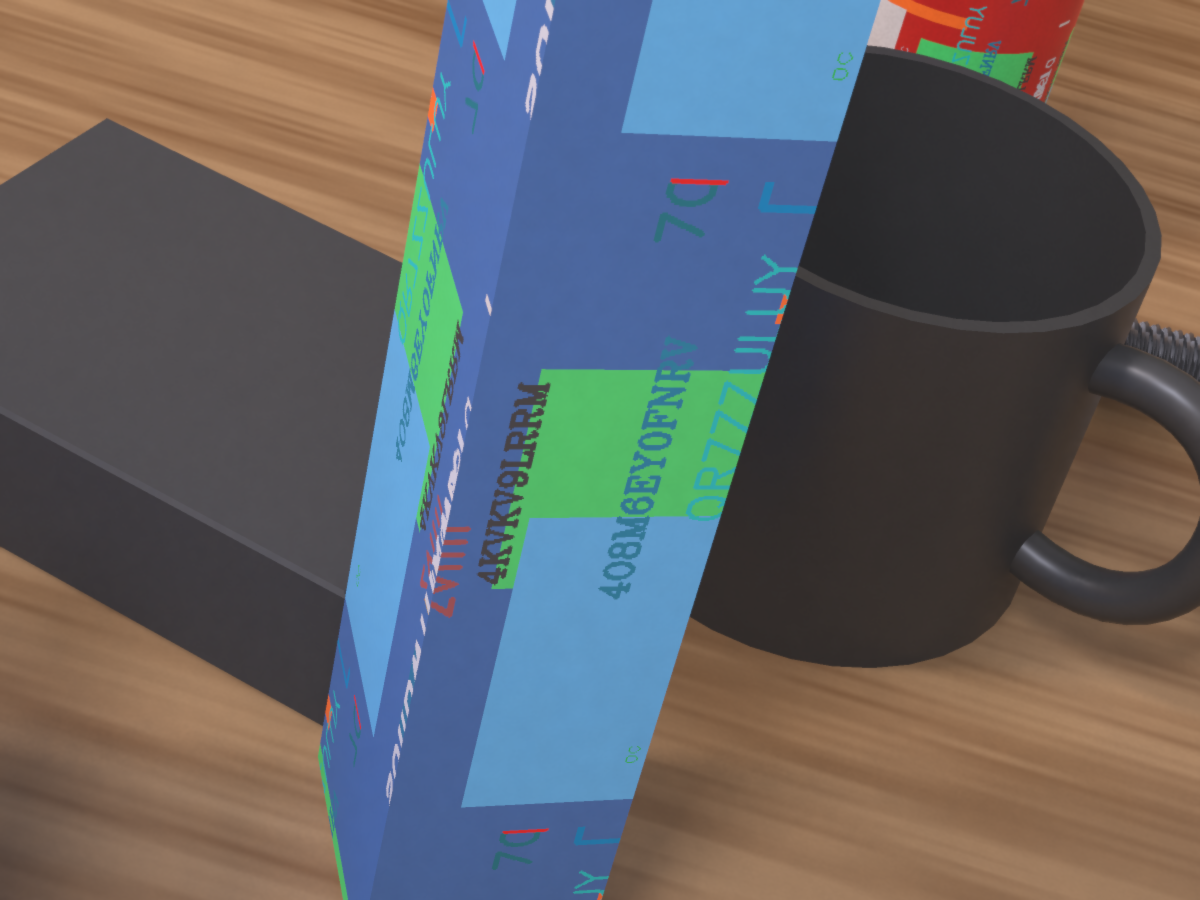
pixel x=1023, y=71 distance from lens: 21 inches
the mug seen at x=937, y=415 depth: 15 inches
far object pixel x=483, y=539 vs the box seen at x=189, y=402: the box seen at x=189, y=402
